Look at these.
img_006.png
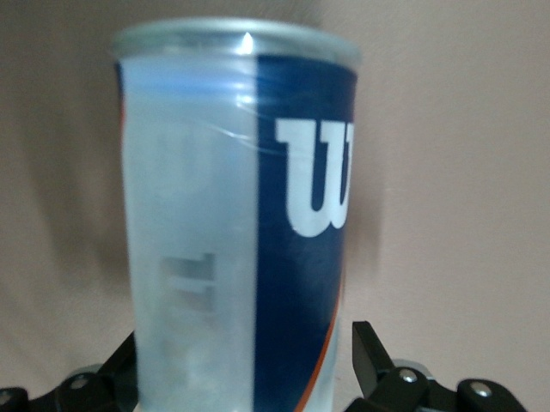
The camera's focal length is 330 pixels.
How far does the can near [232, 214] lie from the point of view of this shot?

~9.9 cm

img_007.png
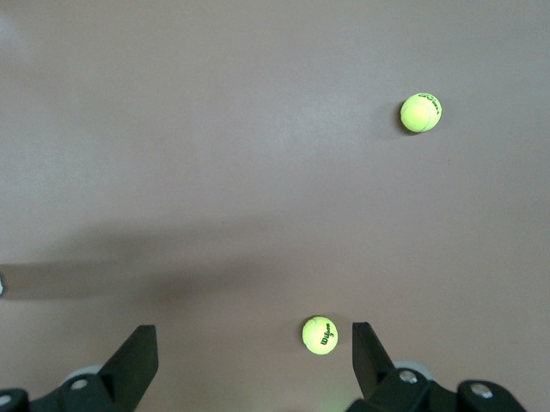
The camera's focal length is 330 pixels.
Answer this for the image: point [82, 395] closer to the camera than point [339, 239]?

yes

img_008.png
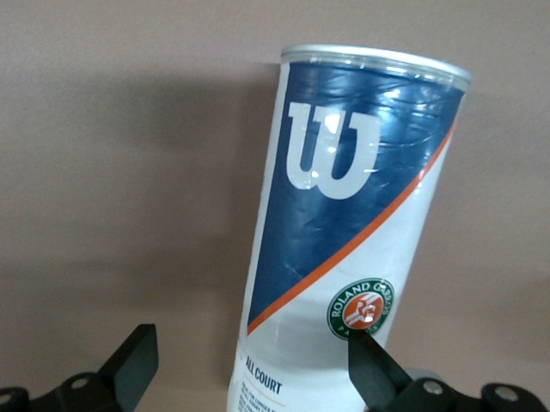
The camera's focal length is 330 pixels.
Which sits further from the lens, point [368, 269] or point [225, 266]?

point [225, 266]

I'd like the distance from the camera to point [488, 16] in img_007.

~59.2 cm

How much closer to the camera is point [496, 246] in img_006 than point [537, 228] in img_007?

47.9 cm

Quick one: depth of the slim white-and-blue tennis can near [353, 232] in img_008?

~12.1 cm

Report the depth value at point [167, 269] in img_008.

~20.1 cm

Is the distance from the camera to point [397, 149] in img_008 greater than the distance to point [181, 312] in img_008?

no

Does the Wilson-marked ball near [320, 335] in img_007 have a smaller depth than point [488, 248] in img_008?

no

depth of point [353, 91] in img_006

~12.8 cm

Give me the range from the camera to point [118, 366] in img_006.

~11.5 cm

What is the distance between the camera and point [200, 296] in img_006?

~10.4 cm

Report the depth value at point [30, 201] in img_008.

~18.9 cm

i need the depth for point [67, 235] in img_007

~65.0 cm

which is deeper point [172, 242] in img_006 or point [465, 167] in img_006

point [465, 167] in img_006

